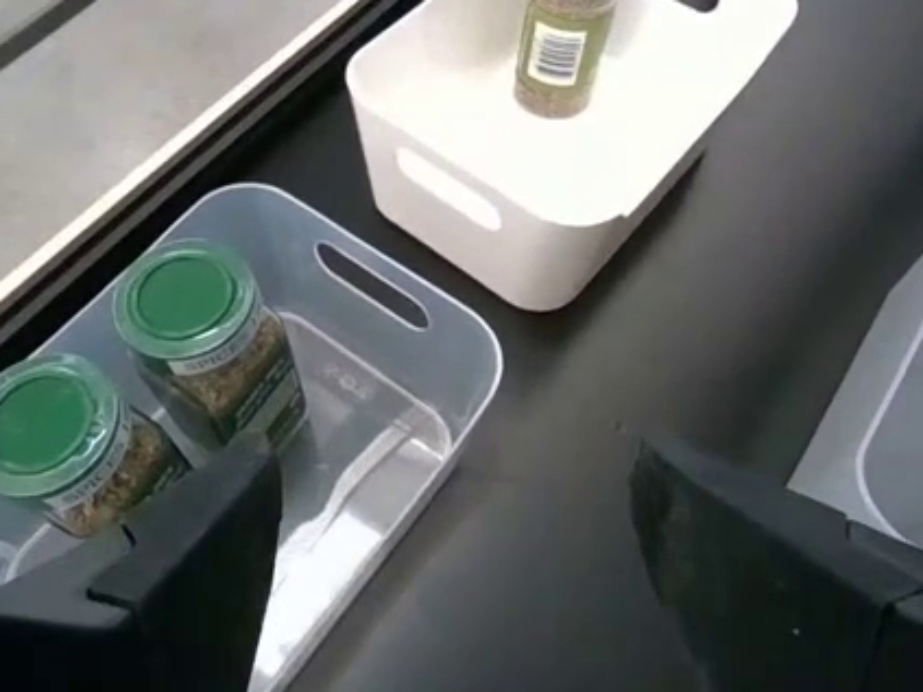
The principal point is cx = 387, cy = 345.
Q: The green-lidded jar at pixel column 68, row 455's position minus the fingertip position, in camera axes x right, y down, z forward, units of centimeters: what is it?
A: -10.1, 1.2, 9.0
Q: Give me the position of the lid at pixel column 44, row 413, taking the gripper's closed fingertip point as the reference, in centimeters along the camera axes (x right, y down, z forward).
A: -11.0, 0.1, 9.6
